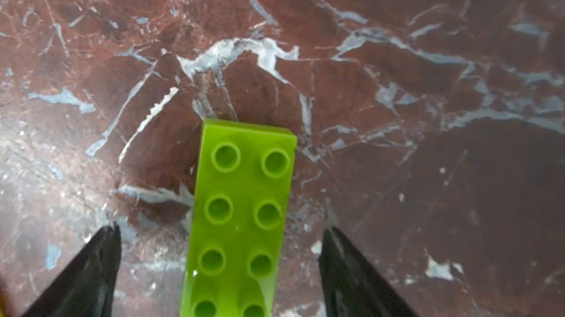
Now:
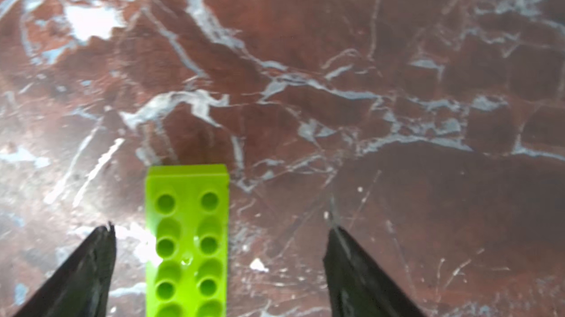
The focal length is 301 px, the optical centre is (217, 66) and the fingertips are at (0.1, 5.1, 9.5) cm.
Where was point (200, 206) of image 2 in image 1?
[265, 166]
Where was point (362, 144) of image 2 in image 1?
[447, 118]
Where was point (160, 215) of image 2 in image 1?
[218, 169]
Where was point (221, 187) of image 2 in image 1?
[288, 148]
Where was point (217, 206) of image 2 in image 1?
[283, 169]
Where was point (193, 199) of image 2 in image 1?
[257, 157]
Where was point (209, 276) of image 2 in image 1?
[264, 252]
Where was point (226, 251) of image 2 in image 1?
[284, 228]
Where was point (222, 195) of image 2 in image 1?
[289, 157]
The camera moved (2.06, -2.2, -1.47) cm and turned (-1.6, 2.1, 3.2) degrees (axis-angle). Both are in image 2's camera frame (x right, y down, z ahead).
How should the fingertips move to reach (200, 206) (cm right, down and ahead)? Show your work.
Match in image 1: (265, 166)
Lens distortion: small
With the camera's turn undone = (265, 166) rotated by (1.6, -2.1, -3.2) degrees = (259, 154)
Parallax in x = 259 − 200 = 59 px
Pixels from centre = 259 − 217 = 42 px
Depth = (focal length × move right − pixels from centre × move ahead) ÷ parallax = (301 × 2.06 − 42 × (-1.47)) ÷ 59 = (620.06 − (-61.74)) ÷ 59 = 681.8 ÷ 59 = 11.6 cm
Right of the camera ≈ -0.7 cm
Down from the camera ≈ 5.0 cm
From the fingertips = (right, down, depth) − fingertips = (-0.7, 5.0, 11.6) − (0.1, 5.1, 9.5) = (-0.8, -0.1, 2.1) cm
Between the fingers? no
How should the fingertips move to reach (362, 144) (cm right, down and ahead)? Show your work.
Match in image 1: (447, 118)
Lens distortion: small
With the camera's turn undone = (447, 118) rotated by (1.6, -2.1, -3.2) degrees = (431, 96)
Parallax in x = 431 − 362 = 69 px
Pixels from centre = 431 − 217 = 214 px
Depth = (focal length × move right − pixels from centre × move ahead) ÷ parallax = (301 × 2.06 − 214 × (-1.47)) ÷ 69 = (620.06 − (-314.58)) ÷ 69 = 934.64 ÷ 69 = 13.5 cm
Right of the camera ≈ 6.5 cm
Down from the camera ≈ 3.3 cm
From the fingertips = (right, down, depth) − fingertips = (6.5, 3.3, 13.5) − (0.1, 5.1, 9.5) = (6.4, -1.8, 4.0) cm
Between the fingers? no
